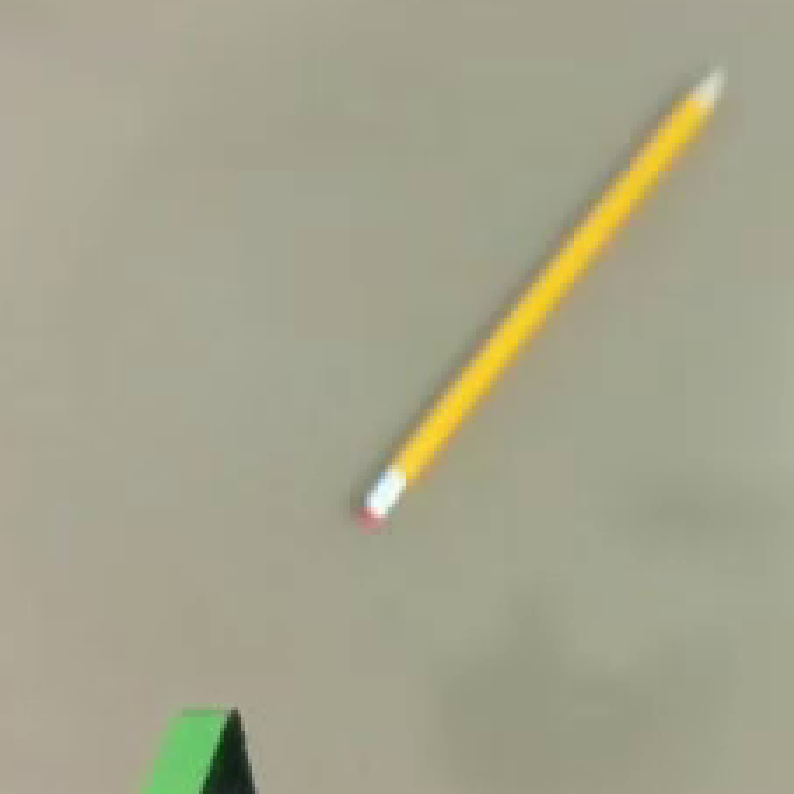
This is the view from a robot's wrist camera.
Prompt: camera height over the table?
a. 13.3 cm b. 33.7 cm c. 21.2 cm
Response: b

